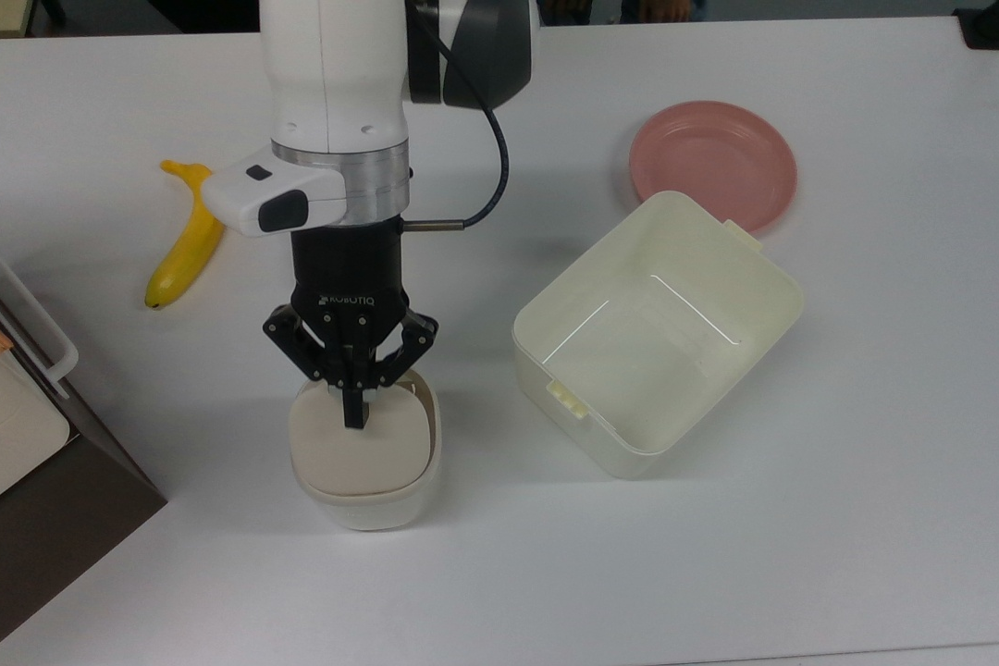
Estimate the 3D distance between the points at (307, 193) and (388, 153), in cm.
5.7
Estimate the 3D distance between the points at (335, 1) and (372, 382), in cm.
27.4
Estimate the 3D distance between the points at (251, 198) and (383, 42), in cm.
12.0
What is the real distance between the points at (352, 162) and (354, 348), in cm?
14.8
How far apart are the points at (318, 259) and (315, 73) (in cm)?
12.2
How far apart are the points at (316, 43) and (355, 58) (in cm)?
2.3
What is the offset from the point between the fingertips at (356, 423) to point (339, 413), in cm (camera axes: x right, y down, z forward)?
-1.2, -0.9, -1.1
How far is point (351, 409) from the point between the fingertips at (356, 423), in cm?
2.0
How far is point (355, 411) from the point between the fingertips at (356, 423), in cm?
2.2
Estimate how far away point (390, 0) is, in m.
0.476
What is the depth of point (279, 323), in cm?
59.9
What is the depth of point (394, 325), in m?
0.589
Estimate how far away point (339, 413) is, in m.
0.636
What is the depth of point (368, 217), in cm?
52.4
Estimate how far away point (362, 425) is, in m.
0.636
